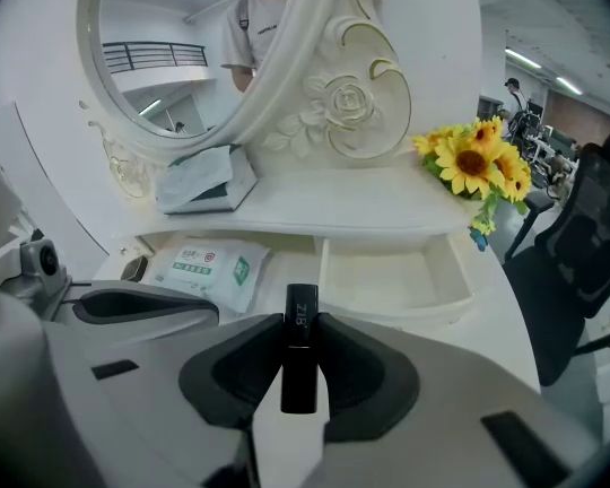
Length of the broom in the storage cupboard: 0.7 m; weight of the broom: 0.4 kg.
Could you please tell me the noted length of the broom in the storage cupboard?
0.7 m

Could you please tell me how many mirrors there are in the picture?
One mirror

Is the gap between the camera and the open drawer at pixel 390,276 smaller than 30 cm?
yes

Quick one: depth of point 231,198? Report lengths in cm.
about 20.3 cm

Depth reading at point 286,211? Report lengths in cm.
about 19.6 cm

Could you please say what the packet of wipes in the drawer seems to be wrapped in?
It seems to be wrapped in soft plastic.

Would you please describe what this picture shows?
A gripper holds a small black object in front of a white dressing table with a mirror, a tissue box, yellow artificial-looking flowers and an open drawer area containing a white packet, with a black chair to the right.

